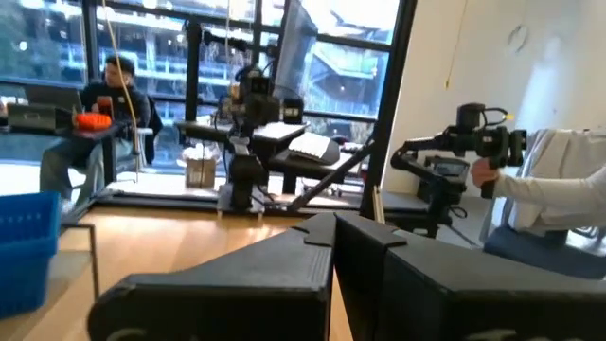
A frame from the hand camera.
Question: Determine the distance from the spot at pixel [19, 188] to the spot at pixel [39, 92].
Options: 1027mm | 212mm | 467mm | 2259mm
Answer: 1027mm

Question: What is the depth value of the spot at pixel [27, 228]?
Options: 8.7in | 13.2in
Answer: 13.2in

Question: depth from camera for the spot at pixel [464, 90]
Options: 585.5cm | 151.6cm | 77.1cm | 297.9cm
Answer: 297.9cm

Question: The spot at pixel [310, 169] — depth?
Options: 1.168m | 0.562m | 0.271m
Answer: 1.168m

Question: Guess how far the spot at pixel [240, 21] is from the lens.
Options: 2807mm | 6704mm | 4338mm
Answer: 2807mm

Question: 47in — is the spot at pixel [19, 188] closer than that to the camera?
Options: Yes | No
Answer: No

